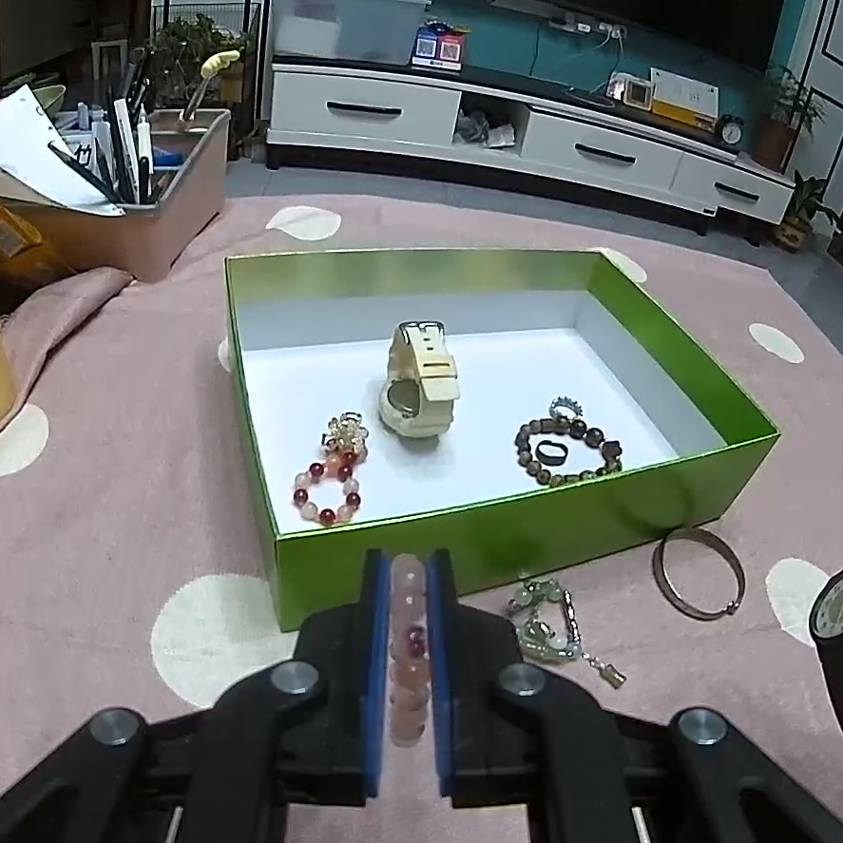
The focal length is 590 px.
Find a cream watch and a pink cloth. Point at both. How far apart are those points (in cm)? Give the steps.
Cream watch: pixel (422, 369), depth ≈ 30.1 cm
Pink cloth: pixel (5, 604), depth ≈ 21.7 cm
Difference across the image ≈ 22.7 cm
Depth difference = 30.1 - 21.7 = 8.4 cm
Straight-line distance = √(difference across the image² + depth difference²) = √(22.7² + 8.4²) = 24.2 cm
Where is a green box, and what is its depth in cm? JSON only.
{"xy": [290, 296], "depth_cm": 35.8}
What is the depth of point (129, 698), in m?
0.203
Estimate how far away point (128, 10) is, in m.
2.638
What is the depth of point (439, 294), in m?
0.395
